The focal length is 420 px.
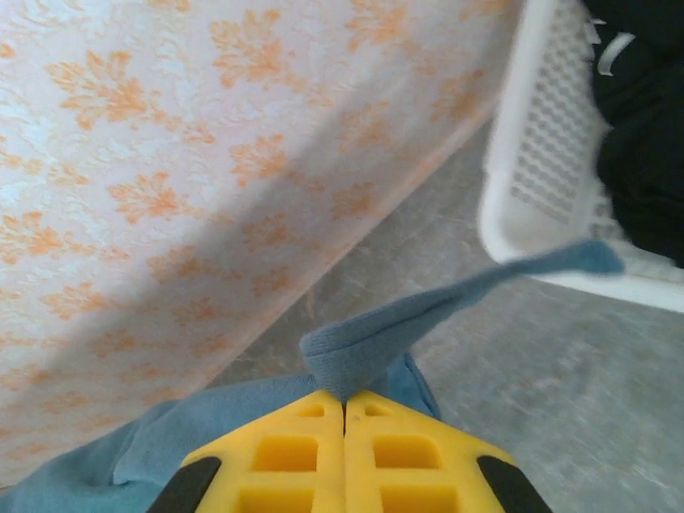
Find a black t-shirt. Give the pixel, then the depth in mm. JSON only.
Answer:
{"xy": [641, 160], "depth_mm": 266}

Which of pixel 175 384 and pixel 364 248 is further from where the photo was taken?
pixel 175 384

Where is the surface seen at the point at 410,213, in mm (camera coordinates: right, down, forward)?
(67, -41, 435)

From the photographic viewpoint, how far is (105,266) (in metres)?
0.37

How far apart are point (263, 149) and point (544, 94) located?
0.692ft

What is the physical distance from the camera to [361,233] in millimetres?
470

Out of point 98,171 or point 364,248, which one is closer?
point 98,171

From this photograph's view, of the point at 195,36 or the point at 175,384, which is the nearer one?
the point at 195,36

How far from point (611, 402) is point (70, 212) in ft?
1.39

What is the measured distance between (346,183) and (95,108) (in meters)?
0.22

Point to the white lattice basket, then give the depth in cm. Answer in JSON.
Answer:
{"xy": [524, 160], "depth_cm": 27.8}

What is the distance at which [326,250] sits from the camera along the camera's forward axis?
48.4cm

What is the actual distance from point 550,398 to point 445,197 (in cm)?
20.0

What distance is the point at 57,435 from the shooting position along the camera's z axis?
1.897ft

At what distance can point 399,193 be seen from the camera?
445mm

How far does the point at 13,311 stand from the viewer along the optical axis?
1.198 feet

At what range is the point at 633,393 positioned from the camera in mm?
292

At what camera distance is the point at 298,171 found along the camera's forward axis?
0.38m

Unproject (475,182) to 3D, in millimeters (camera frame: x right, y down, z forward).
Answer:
(122, -67, 395)
